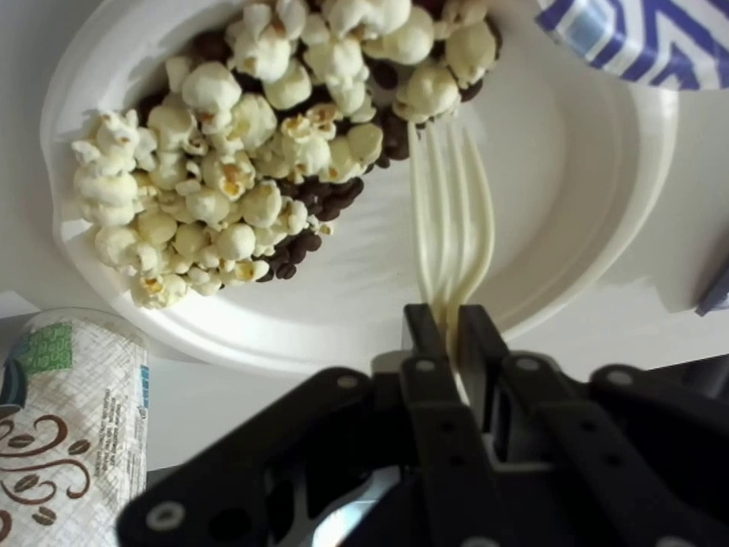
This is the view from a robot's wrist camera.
The camera is separated from the white plate @ (313, 322) by 0.283 meters.
In the comparison between the blue-and-white patterned bowl @ (692, 46) and the popcorn @ (215, 198), the closer to the camera is the blue-and-white patterned bowl.
The paper cup @ (31, 447) sits deeper in the scene than the cream plastic fork @ (452, 220), by 0.035 meters.
The range from the camera to point (52, 423) is 0.216 meters.
Point (635, 325) is at a depth of 0.323 meters.
